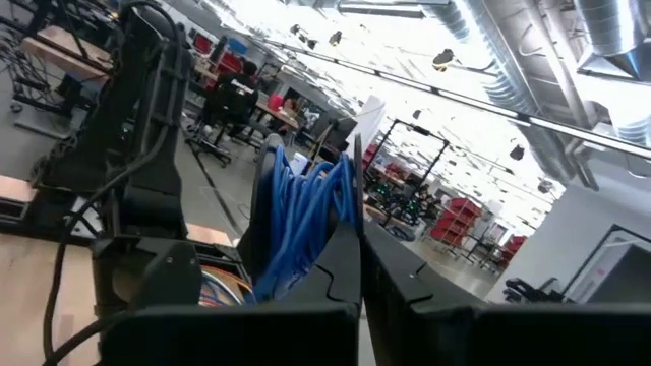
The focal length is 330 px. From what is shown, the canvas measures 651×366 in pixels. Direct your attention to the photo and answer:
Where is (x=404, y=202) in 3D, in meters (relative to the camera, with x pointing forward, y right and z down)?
(3.557, 0.866, 0.248)

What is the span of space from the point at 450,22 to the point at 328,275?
11.720 ft

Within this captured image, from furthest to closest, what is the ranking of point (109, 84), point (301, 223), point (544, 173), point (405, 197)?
point (544, 173)
point (405, 197)
point (109, 84)
point (301, 223)

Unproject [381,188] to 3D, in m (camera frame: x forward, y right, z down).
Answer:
(3.722, 0.652, 0.098)

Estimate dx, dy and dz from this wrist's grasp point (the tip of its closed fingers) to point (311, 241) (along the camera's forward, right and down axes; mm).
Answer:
(2, -15, 2)

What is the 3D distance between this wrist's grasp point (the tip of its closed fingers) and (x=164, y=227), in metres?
0.318

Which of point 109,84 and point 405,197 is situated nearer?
point 109,84

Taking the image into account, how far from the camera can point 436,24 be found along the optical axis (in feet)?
10.533

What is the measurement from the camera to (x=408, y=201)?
3.571 metres

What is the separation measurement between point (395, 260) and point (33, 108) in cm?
346.2

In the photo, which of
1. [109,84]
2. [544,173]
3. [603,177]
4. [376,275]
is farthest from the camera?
[544,173]

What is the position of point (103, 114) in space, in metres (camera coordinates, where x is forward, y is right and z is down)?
(0.482, -0.328, -0.097)

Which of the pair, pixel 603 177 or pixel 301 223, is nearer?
pixel 301 223

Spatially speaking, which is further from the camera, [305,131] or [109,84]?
[305,131]

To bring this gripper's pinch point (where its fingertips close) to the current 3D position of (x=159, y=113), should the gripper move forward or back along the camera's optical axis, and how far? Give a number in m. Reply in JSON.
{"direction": "forward", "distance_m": 0.274}

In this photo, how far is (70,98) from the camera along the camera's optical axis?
248.8cm

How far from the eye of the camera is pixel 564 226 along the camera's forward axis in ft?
14.433

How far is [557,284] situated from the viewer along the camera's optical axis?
4.113 meters

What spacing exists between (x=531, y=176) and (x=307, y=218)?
5573 millimetres

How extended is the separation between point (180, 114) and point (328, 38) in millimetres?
4930

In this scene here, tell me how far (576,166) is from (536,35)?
2308mm

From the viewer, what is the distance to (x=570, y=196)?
4550mm

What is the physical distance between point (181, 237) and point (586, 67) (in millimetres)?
2903

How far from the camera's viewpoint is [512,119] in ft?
11.367

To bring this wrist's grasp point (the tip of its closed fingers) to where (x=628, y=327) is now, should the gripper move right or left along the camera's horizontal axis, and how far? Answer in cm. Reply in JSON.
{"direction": "right", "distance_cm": 2.1}

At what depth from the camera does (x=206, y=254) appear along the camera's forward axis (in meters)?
0.730

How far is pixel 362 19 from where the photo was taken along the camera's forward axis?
4.537 meters
